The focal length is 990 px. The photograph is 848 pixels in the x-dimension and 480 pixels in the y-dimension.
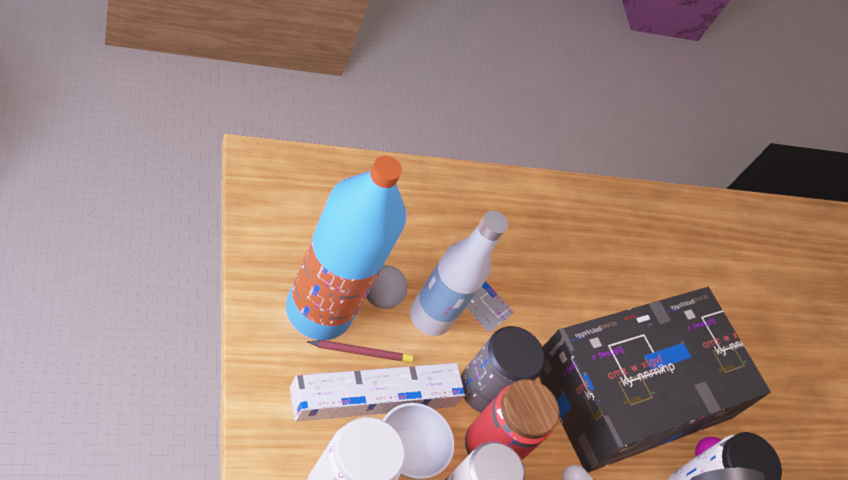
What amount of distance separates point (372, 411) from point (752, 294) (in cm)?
65.5

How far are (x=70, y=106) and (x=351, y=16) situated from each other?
727 mm

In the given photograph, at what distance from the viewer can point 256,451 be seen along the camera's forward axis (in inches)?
44.56

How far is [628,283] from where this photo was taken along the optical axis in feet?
4.717

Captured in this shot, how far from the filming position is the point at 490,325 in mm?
1323

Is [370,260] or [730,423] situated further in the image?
[730,423]

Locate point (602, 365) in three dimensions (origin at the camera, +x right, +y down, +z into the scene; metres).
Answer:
(0.223, 0.156, 1.232)

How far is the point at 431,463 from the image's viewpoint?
1181mm

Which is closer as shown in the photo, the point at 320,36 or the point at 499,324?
the point at 499,324

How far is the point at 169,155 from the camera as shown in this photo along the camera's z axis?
94.86 inches

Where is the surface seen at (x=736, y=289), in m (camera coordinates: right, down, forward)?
(0.474, 0.075, 1.498)

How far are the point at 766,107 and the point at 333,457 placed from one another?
102.39 inches

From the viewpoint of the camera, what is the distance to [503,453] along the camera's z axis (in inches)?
42.94

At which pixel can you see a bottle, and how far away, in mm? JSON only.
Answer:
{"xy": [457, 277], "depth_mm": 1173}

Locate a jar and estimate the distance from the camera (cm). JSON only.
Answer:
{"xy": [516, 418], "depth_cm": 111.0}

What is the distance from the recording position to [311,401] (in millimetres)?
1144

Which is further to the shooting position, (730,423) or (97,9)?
(97,9)

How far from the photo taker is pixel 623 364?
48.92 inches

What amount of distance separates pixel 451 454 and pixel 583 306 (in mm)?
335
